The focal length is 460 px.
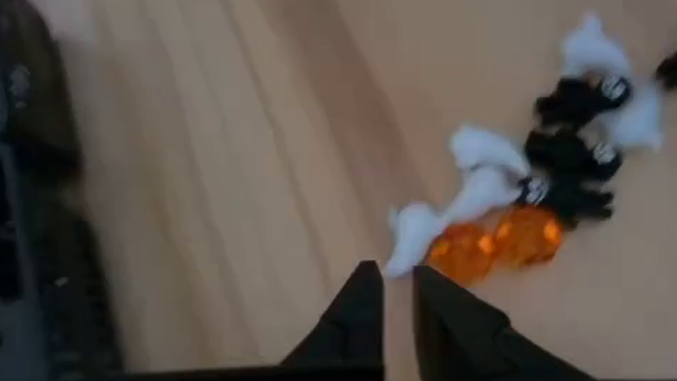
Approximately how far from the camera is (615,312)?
15.0 cm

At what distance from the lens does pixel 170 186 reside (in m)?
0.205

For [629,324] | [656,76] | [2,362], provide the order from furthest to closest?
1. [2,362]
2. [656,76]
3. [629,324]

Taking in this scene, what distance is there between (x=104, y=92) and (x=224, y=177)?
8.0 centimetres

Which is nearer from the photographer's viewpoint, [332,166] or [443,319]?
[443,319]

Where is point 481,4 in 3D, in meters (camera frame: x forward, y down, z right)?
(0.197, -0.081, 0.063)

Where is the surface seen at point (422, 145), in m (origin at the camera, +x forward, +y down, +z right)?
(0.185, -0.018, 0.034)

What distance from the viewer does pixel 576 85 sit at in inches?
6.60

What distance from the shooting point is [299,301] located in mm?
178

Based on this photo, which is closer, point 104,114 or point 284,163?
point 284,163

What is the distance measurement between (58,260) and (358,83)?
133mm

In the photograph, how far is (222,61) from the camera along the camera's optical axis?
21.8cm

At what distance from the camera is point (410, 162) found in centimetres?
18.4

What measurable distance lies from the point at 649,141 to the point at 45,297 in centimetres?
21.5

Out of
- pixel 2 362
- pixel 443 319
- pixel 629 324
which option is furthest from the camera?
pixel 2 362

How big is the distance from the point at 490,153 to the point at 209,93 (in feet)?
0.422

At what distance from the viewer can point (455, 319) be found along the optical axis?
0.074m

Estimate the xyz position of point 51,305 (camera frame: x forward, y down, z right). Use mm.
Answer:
(153, 37, -93)

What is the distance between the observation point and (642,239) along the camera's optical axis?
15.5cm

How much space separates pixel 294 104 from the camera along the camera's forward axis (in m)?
0.203

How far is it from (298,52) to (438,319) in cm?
16.3

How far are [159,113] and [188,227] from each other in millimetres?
58

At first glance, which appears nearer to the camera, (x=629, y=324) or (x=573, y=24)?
(x=629, y=324)
